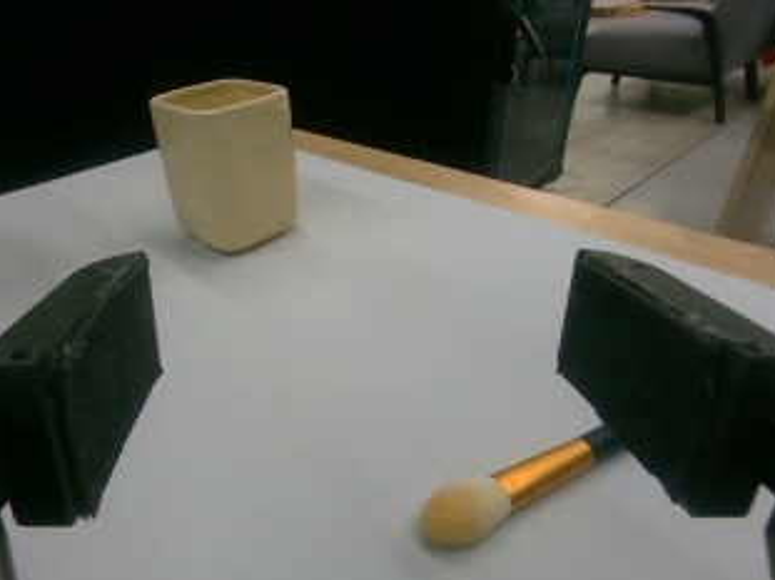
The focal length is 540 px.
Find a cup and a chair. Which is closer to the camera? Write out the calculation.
Cup: at (228, 160), depth ≈ 37.5 cm
Chair: at (691, 38), depth ≈ 273.5 cm
Depths: 37.5 < 273.5
Answer: cup
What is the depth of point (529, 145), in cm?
202.4
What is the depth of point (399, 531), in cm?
21.3
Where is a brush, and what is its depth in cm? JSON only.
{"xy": [514, 486], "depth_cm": 21.5}
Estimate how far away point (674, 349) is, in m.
0.076
